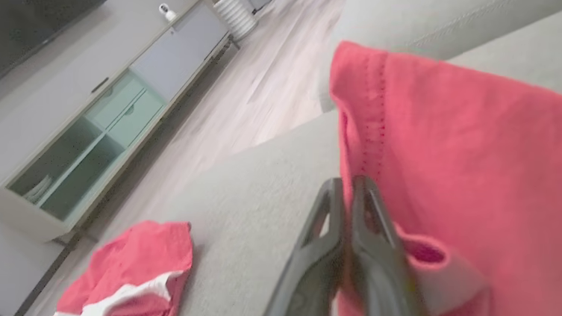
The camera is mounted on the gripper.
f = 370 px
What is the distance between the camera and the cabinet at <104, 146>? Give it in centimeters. 226.0 cm
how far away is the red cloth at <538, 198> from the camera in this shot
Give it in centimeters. 10.3 cm
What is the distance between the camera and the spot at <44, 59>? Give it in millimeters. 2420 mm
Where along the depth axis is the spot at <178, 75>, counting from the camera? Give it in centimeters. 268.1 cm
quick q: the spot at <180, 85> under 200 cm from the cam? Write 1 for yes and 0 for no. 0
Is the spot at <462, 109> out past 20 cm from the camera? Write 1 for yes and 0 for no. 0
